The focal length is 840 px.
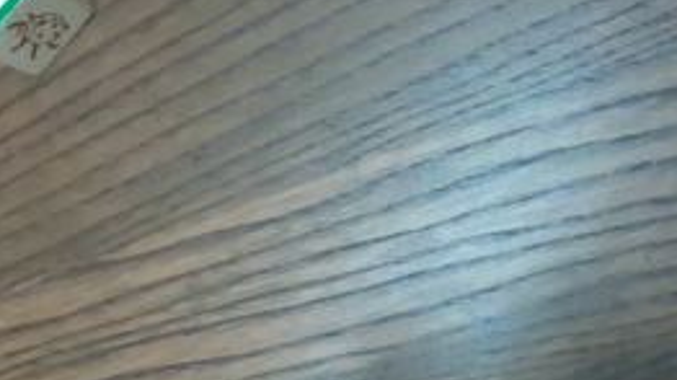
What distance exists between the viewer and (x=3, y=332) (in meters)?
0.26

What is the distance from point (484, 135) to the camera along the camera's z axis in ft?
0.76

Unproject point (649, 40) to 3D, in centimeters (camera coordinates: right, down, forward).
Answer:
(8.1, -3.8, 22.4)

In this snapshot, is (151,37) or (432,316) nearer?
(432,316)

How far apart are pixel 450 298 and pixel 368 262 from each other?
25mm

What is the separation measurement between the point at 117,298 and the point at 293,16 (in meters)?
0.10

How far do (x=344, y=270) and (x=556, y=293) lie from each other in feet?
0.19

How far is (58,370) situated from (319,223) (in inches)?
3.72

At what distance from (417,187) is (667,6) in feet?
0.26

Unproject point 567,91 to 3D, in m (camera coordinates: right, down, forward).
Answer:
(0.060, -0.025, 0.227)

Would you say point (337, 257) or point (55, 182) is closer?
point (337, 257)

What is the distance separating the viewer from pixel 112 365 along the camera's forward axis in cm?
24.9

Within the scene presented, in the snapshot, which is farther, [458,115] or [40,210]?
[40,210]

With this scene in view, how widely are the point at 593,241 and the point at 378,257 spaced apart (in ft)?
0.19

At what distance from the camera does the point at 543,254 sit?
0.734 feet

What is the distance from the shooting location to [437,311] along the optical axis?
0.23 meters

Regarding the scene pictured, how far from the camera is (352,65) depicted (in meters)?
0.24

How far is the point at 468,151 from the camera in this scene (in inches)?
9.11

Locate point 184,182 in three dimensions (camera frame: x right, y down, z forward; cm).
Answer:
(-4.6, -0.2, 25.0)

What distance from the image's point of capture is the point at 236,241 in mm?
244

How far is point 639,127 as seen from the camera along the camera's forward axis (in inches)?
8.74
